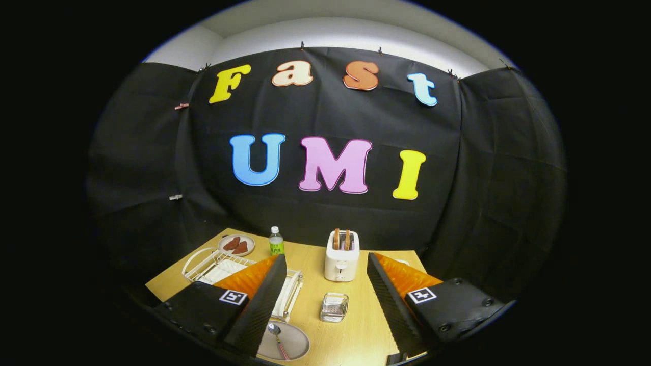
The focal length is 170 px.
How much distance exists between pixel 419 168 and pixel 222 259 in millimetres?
1106

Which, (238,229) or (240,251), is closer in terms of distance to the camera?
(240,251)

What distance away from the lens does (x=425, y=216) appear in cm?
85.2

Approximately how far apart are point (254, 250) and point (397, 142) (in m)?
0.949

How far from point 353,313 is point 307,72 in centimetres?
128.1

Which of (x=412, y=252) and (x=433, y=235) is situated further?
(x=433, y=235)

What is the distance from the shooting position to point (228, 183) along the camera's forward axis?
2.825 ft

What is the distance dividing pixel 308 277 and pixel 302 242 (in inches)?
13.73

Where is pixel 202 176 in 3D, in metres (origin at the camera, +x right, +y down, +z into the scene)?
(-0.799, -0.057, 0.874)

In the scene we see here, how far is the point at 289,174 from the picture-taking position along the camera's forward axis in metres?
0.831

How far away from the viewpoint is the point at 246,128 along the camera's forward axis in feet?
2.648

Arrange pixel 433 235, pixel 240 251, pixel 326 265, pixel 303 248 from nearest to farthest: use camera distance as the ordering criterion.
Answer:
pixel 326 265 → pixel 240 251 → pixel 303 248 → pixel 433 235

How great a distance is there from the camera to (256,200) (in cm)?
86.2

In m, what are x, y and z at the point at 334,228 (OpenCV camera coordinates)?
(0.049, 0.278, 0.867)

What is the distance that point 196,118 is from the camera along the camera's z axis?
31.77 inches

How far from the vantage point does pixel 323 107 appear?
0.774 metres

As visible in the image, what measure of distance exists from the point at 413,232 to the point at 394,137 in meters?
0.644

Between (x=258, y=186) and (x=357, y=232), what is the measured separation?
607 mm

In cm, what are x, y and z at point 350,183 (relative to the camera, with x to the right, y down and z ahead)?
(12.7, 0.4, 82.5)

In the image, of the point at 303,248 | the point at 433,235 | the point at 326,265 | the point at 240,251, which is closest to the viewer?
the point at 326,265

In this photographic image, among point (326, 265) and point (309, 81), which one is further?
point (309, 81)

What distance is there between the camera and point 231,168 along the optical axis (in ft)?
2.779

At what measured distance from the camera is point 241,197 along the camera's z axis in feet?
2.839
